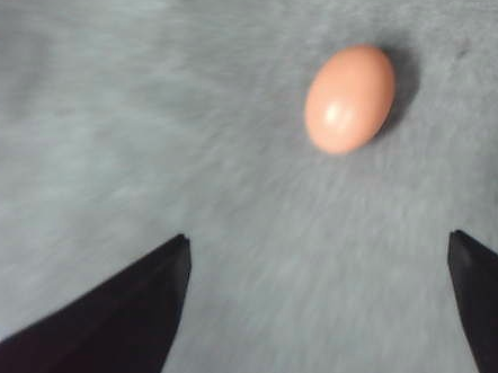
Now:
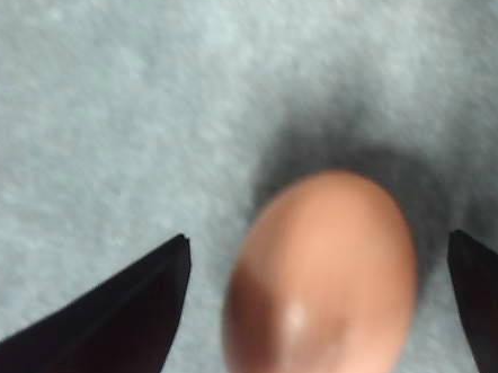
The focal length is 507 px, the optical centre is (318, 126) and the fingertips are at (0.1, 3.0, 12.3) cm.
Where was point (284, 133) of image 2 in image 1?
[346, 41]
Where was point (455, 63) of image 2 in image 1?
[432, 9]
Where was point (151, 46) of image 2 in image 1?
[287, 0]
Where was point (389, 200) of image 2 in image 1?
[387, 61]
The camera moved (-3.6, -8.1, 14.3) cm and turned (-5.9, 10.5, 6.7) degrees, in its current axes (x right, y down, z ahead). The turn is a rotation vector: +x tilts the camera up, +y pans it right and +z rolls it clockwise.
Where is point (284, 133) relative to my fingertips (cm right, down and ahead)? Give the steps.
In image 1: (346, 41)
Lens distortion: small
Corrected for the turn = (346, 41) rotated by (5.9, -10.5, -6.7) degrees = (239, -12)
Parallax in y = -12 - 133 = -145 px
Pixels from centre = -12 - 126 = -138 px
Depth = (focal length * move down - pixels from centre * move ahead) / parallax = (507 * (-8.1) - (-138) * 14.3) / (-145) = (-4106.7 - (-1973.4)) / (-145) = -2133.3 / (-145) = 14.7 cm
Right of the camera = (x - centre x) * depth / focal length = (284 - 318) * 14.7 / 507 = -1.0 cm
Down from the camera = (y - centre y) * depth / focal length = (133 - 126) * 14.7 / 507 = 0.2 cm
Offset = (right, down, depth) - fingertips = (-1.0, 0.2, 14.7) - (0.1, 3.0, 12.3) = (-1.1, -2.8, 2.4) cm
Would closing now pinch that exact spot? no
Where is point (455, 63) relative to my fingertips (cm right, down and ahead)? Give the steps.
In image 1: (432, 9)
Lens distortion: small
Corrected for the turn = (432, 9) rotated by (5.9, -10.5, -6.7) degrees = (322, -52)
Parallax in x = 322 - 455 = -133 px
Pixels from centre = 322 - 318 = 4 px
Depth = (focal length * move right - pixels from centre * move ahead) / parallax = (507 * (-3.6) - 4 * 14.3) / (-133) = (-1825.2 - 57.2) / (-133) = -1882.4 / (-133) = 14.2 cm
Right of the camera = (x - centre x) * depth / focal length = (455 - 318) * 14.2 / 507 = 3.8 cm
Down from the camera = (y - centre y) * depth / focal length = (63 - 126) * 14.2 / 507 = -1.8 cm
Offset = (right, down, depth) - fingertips = (3.8, -1.8, 14.2) - (0.1, 3.0, 12.3) = (3.7, -4.8, 1.9) cm
Would closing now pinch that exact spot? no
